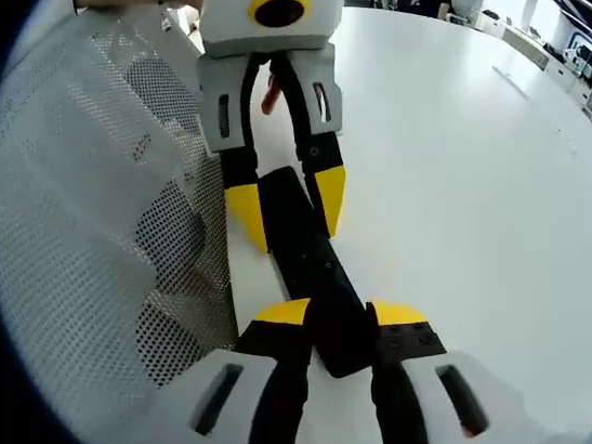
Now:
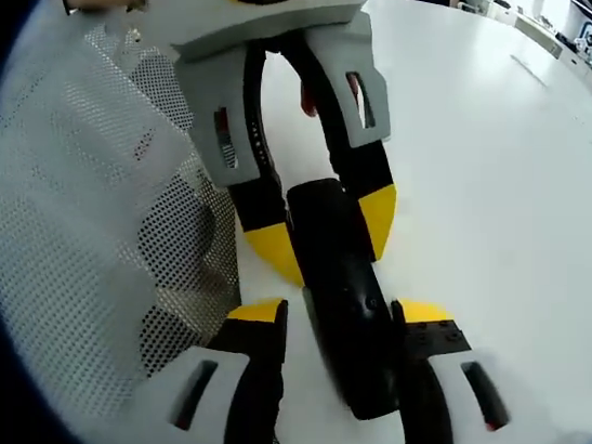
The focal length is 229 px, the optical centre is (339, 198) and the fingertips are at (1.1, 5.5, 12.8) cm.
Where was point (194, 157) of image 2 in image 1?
[185, 164]
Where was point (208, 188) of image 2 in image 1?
[198, 195]
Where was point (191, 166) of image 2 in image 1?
[183, 173]
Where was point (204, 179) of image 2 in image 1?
[194, 185]
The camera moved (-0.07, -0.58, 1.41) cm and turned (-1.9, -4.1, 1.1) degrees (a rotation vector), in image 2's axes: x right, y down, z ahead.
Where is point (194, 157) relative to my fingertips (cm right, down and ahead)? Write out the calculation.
In image 1: (185, 164)
Lens distortion: too large to triangulate
Depth: about 16.1 cm
Right of the camera: about -12.2 cm
Down from the camera: about -3.4 cm
Offset = (right, down, depth) - fingertips = (-12.2, -3.4, 16.1) - (1.1, 5.5, 12.8) = (-13.3, -8.9, 3.3) cm
Between the fingers? no
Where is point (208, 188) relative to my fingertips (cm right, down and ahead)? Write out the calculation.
In image 1: (198, 195)
Lens distortion: too large to triangulate
Depth: about 15.8 cm
Right of the camera: about -10.3 cm
Down from the camera: about -0.8 cm
Offset = (right, down, depth) - fingertips = (-10.3, -0.8, 15.8) - (1.1, 5.5, 12.8) = (-11.4, -6.3, 3.0) cm
Between the fingers? no
